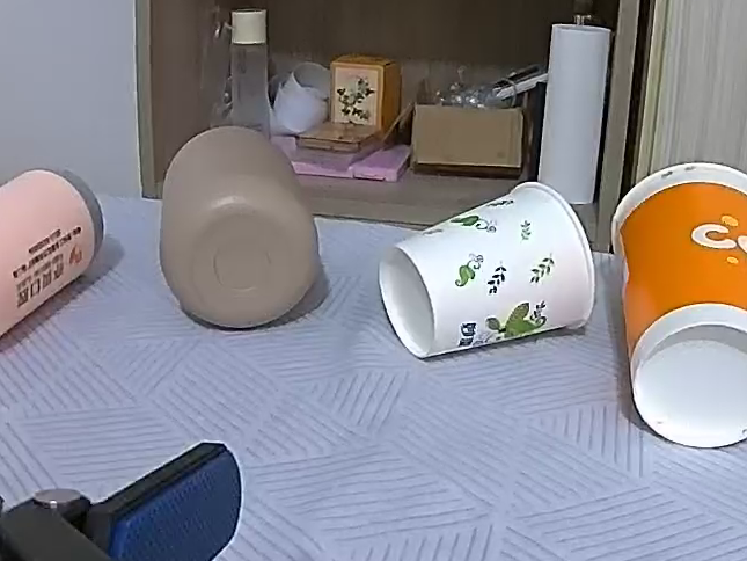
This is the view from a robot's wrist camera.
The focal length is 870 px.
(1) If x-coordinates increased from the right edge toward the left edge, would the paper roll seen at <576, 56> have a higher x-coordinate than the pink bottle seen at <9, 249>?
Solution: no
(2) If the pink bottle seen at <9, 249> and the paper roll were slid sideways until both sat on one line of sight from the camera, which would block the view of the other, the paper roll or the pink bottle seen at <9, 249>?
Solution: the pink bottle
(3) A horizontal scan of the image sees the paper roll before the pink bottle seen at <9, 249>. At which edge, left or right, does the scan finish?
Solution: left
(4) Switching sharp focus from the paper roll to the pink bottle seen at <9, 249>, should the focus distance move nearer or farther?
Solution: nearer
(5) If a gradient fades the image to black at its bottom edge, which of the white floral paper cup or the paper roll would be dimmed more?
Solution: the white floral paper cup
